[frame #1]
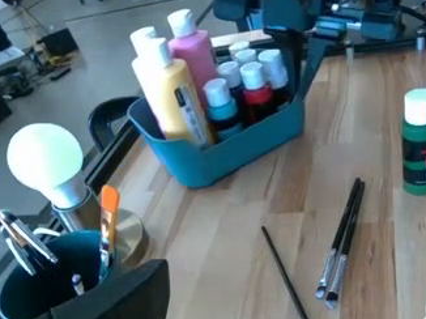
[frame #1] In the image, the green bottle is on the right.
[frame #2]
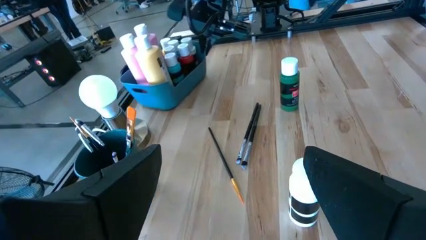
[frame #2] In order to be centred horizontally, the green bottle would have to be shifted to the left.
